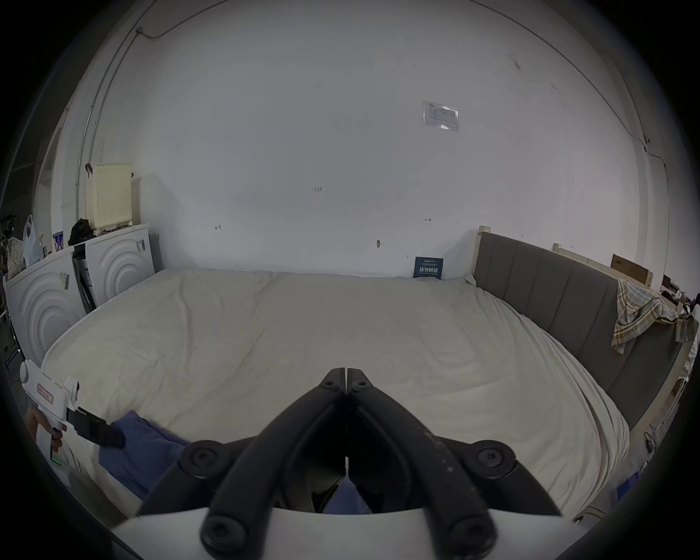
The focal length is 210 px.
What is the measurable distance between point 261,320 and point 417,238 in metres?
0.90

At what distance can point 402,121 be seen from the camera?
88.6 centimetres

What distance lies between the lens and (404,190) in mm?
1020

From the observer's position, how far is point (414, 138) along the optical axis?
3.011 feet

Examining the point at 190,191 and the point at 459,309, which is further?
the point at 190,191

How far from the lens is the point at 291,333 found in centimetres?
57.4

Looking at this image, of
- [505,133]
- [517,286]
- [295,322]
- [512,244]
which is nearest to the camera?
[295,322]

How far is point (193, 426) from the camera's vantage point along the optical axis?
0.817 ft

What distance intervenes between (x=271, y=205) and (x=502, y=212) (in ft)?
4.61

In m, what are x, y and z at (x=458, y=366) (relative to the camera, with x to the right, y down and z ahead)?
(0.273, 0.216, 0.446)

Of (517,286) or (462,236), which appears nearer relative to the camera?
(517,286)

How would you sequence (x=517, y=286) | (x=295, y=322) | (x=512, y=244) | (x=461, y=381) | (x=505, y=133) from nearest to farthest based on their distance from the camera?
1. (x=461, y=381)
2. (x=295, y=322)
3. (x=517, y=286)
4. (x=512, y=244)
5. (x=505, y=133)

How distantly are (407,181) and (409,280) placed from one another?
53.2 centimetres

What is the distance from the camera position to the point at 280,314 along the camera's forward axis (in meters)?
0.67

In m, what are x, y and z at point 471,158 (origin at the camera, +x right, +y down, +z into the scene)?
(0.709, -0.714, 0.935)

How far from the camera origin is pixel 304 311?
27.67 inches

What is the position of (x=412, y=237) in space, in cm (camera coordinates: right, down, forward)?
(34.4, -23.9, 110.4)

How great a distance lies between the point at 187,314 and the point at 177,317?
0.04 m

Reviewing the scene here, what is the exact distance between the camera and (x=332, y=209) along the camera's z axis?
3.471ft

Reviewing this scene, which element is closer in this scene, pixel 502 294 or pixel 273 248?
pixel 502 294

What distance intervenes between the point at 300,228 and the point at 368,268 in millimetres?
439

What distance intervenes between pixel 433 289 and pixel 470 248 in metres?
0.44

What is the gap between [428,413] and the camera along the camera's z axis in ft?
1.09
